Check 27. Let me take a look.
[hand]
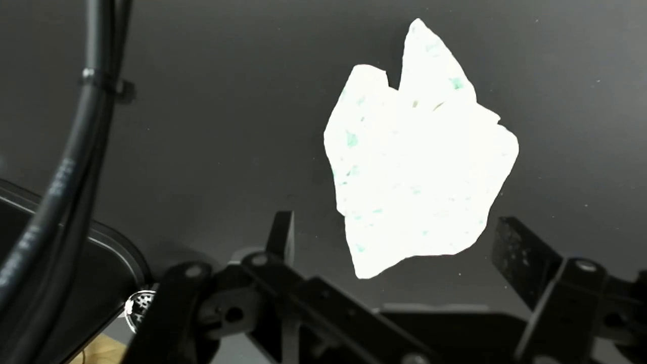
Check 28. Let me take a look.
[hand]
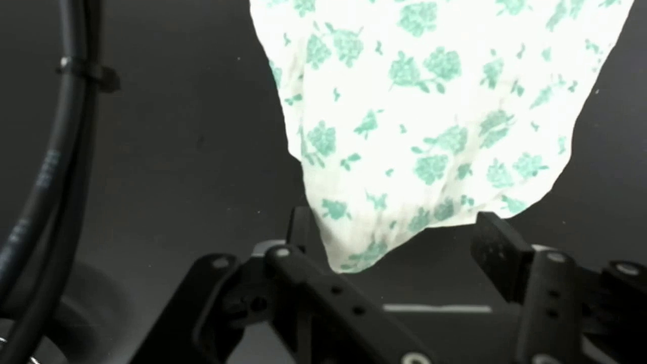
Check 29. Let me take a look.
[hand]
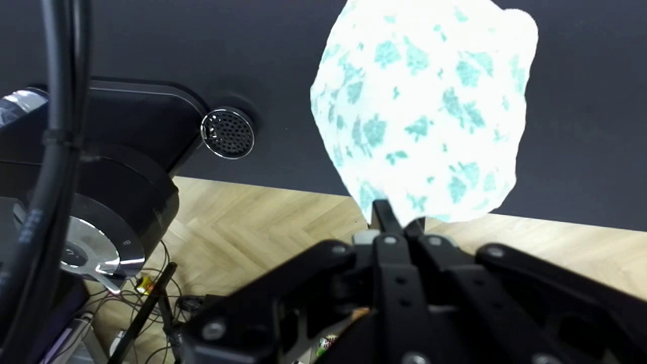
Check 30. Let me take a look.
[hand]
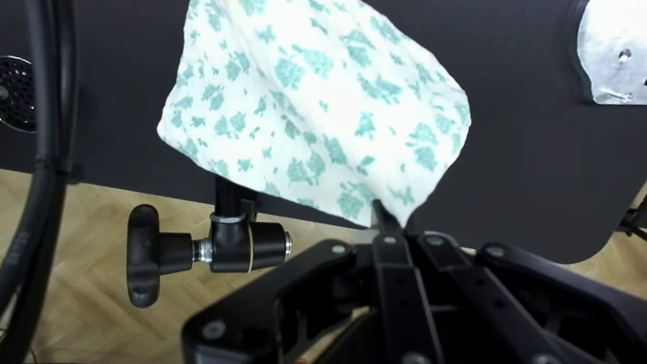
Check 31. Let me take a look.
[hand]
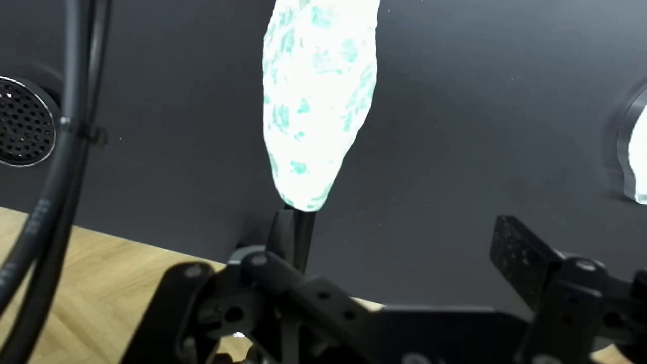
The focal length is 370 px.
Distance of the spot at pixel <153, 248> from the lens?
approx. 1301 mm
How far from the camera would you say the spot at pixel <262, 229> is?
approx. 468 mm
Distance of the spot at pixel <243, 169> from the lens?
approx. 435 mm
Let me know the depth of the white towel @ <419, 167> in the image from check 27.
approx. 320 mm
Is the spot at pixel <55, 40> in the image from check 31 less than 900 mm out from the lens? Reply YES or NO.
YES
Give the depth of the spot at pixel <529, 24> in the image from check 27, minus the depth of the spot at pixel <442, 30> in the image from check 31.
-102 mm
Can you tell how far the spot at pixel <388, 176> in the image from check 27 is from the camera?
approx. 332 mm
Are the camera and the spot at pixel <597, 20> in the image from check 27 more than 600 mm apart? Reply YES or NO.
NO
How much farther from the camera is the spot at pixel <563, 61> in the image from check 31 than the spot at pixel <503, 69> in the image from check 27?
108 mm
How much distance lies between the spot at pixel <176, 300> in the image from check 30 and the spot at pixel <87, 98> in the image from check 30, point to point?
approx. 1278 mm
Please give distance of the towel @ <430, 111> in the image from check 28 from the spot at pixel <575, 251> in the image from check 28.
approx. 133 mm
